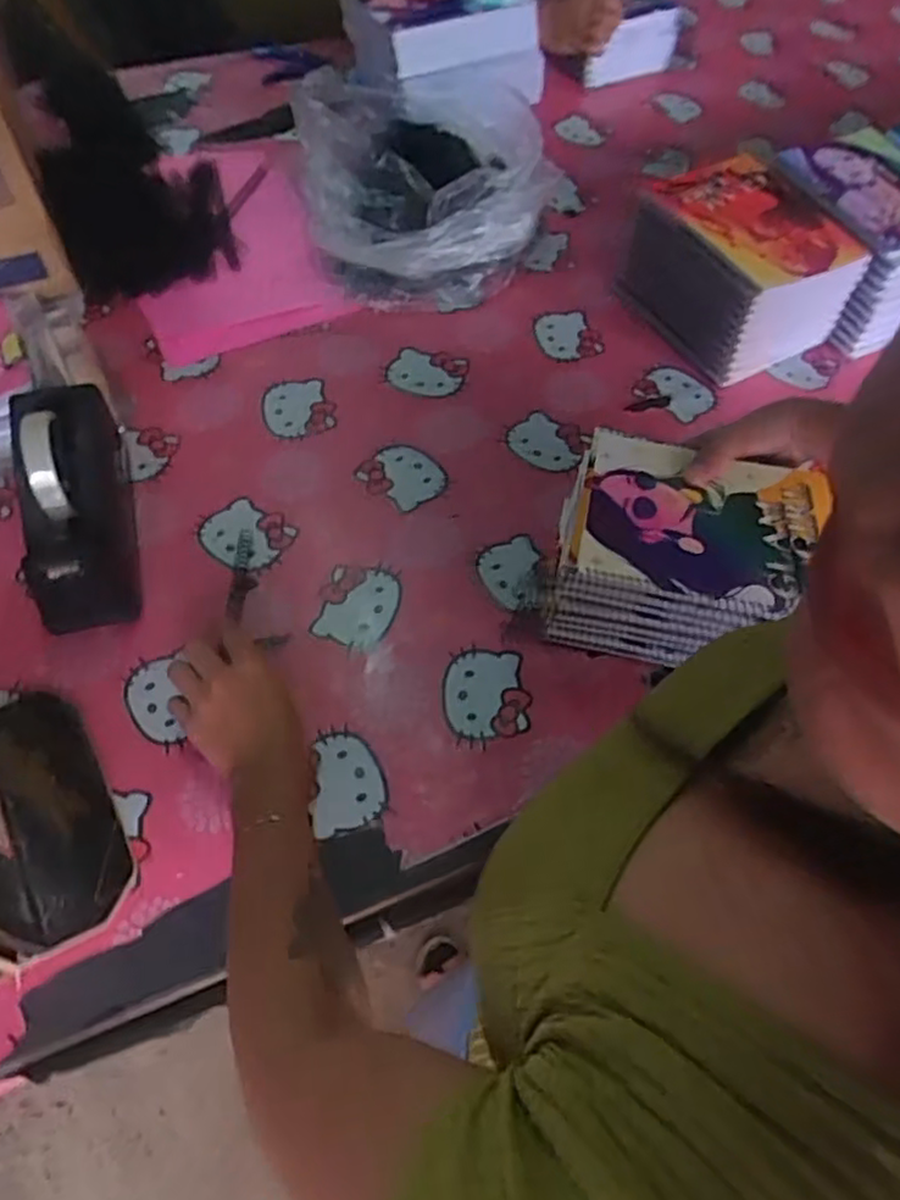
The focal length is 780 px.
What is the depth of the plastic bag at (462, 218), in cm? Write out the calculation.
Opposite edges: (301, 182), (557, 182)
Real size ≈ 30.6 cm
Size in pixels = 557 - 301 = 256 px
Depth = focal length * real size / size in pixels = 780 * 30.6 / 256 = 93.2 cm
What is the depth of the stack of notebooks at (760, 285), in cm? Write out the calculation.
Opposite edges: (648, 187), (824, 342)
Real size ≈ 26.6 cm
Size in pixels = sqrt((824 - 648)^2 + (342 - 187)^2) = 235 px
Depth = focal length * real size / size in pixels = 780 * 26.6 / 235 = 88.3 cm
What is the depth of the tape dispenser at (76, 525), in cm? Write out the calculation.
Opposite edges: (65, 386), (87, 631)
Real size ≈ 21.0 cm
Size in pixels = sqrt((87 - 65)^2 + (631 - 386)^2) = 246 px
Depth = focal length * real size / size in pixels = 780 * 21.0 / 246 = 66.6 cm
